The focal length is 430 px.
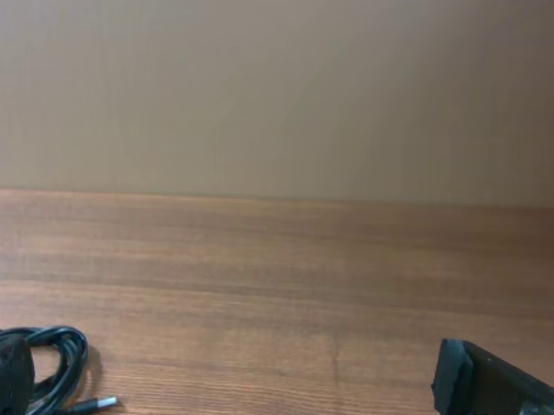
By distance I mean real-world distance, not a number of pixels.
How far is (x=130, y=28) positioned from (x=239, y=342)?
1.367 feet

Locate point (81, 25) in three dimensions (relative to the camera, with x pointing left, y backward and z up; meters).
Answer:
(0.254, -0.528, 0.237)

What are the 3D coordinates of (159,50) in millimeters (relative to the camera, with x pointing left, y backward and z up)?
(155, -545, 207)

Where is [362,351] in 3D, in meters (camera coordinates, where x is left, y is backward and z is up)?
(-0.071, -0.367, -0.122)

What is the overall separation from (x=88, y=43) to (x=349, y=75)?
1.136 ft

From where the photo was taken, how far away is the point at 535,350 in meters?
0.382

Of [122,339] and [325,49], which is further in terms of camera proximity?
[325,49]

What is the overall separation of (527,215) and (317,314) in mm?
393

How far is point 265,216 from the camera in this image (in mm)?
584

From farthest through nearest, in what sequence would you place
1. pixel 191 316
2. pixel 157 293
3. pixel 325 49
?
pixel 325 49
pixel 157 293
pixel 191 316

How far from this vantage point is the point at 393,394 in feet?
1.076

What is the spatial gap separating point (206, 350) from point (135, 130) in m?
0.359

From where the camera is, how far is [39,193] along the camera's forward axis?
61.3cm

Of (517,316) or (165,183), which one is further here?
(165,183)

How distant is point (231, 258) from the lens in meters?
0.483

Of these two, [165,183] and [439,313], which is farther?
[165,183]

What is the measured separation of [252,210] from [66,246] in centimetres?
24.7

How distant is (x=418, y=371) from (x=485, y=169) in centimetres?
37.8

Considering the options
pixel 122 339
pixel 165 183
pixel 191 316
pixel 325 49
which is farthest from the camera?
pixel 165 183

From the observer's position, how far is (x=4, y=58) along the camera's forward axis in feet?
1.779

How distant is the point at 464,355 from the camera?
9.1cm

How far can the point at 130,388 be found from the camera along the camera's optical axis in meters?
0.313

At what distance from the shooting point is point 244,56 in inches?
21.71
